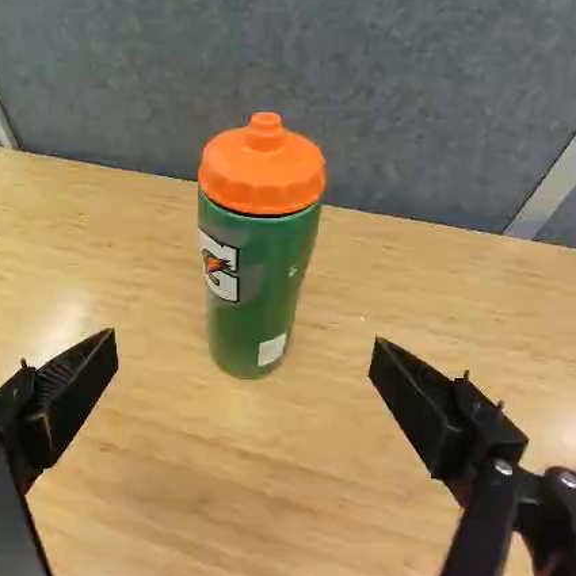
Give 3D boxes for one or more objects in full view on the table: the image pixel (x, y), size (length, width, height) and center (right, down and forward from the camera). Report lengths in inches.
green sports bottle: [262, 183]; [2.6, 2.0, 8.5]; [-1.0, 0.0, 9.2] in

